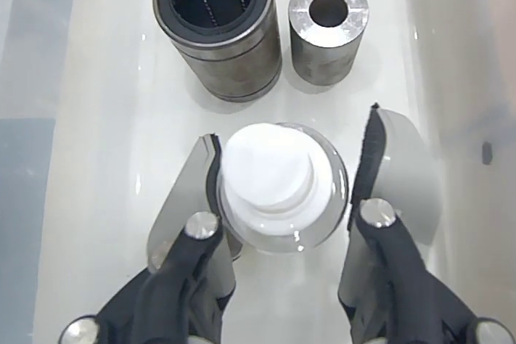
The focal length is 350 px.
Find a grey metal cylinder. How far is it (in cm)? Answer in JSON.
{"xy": [329, 14], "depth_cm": 17.2}
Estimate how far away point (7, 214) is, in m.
0.113
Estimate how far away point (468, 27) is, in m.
0.159
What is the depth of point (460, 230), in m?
0.171
